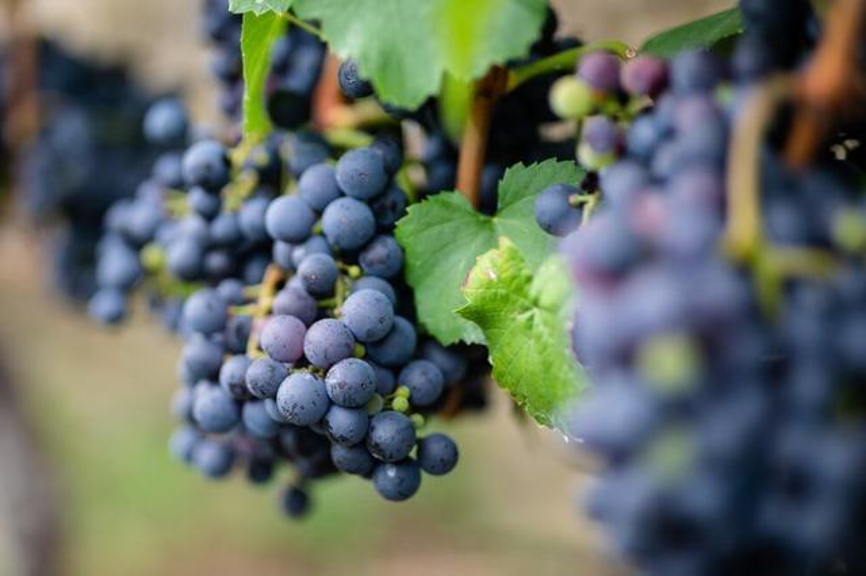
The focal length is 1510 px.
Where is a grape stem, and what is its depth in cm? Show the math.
Position in the image: (748, 171)
Edge pixels: (735, 260), (765, 83)
Span in pixels = √((765 - 735)² + (260 - 83)²) = 180 px
Real span ≈ 3.5 cm
Distance from the camera = focal length × real span / span in pixels = 1510 × 3.5 / 180 = 29.4 cm
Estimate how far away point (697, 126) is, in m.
0.310
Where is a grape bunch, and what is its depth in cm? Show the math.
Position in the image: (284, 311)
Edge pixels: (150, 112), (410, 494)
Span in pixels = √((410 - 150)² + (494 - 112)²) = 462 px
Real span ≈ 13.2 cm
Distance from the camera = focal length × real span / span in pixels = 1510 × 13.2 / 462 = 43.1 cm
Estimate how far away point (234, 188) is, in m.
0.471
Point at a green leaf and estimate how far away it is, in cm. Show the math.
Position in the image: (525, 329)
Edge pixels: (499, 241), (558, 422)
Span in pixels = √((558 - 499)² + (422 - 241)²) = 190 px
Real span ≈ 4.9 cm
Distance from the camera = focal length × real span / span in pixels = 1510 × 4.9 / 190 = 38.9 cm
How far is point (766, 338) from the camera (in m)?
0.290
